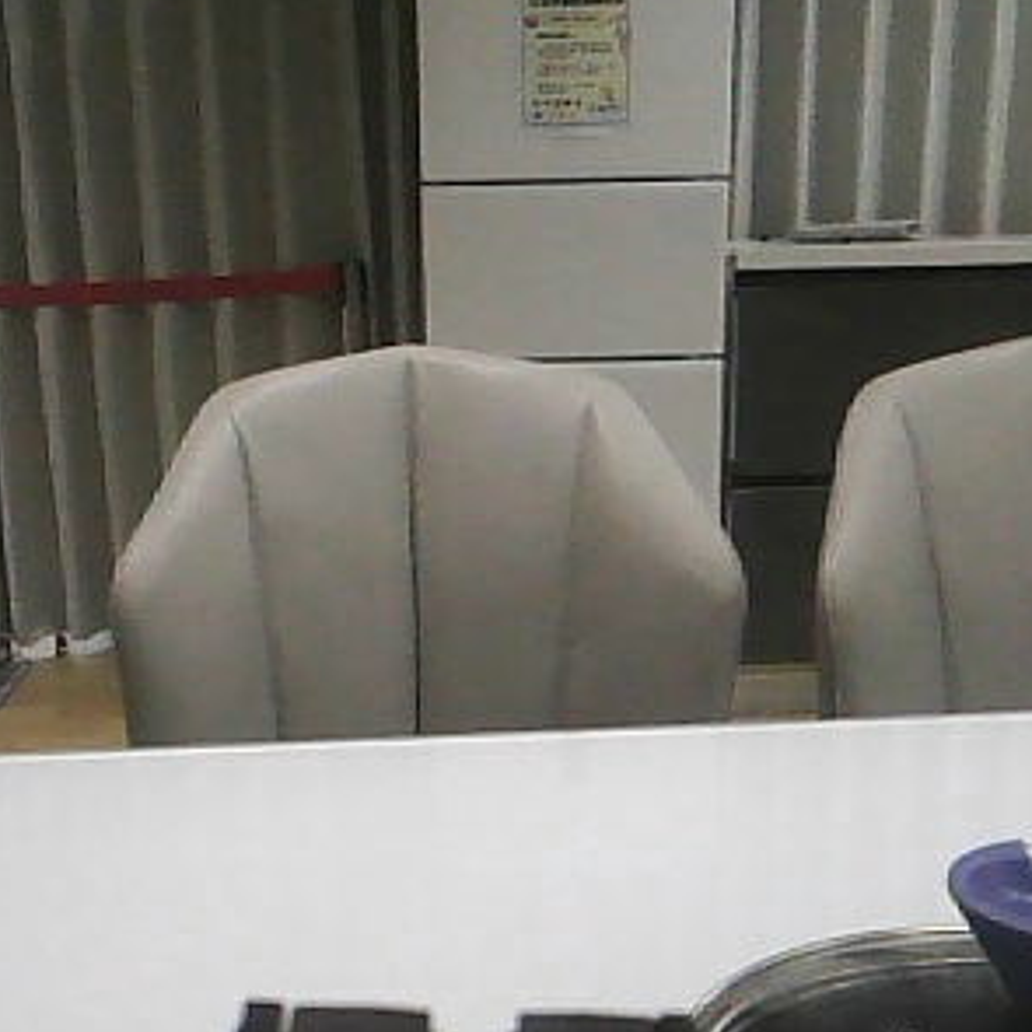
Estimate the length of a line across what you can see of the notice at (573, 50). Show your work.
Real size ≈ 19.0 cm
Edges: (522, 50), (631, 50)
Size in pixels = 631 - 522 = 109 px
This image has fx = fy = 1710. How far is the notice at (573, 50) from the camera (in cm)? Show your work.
Depth = focal length * real size / size in pixels = 1710 * 19.0 / 109 = 298.1 cm
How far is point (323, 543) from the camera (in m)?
1.36
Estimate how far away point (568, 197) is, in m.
3.06
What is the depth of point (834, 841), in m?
0.77
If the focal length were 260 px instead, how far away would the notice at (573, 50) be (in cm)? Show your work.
Depth = focal length * real size / size in pixels = 260 * 19.0 / 109 = 45.3 cm
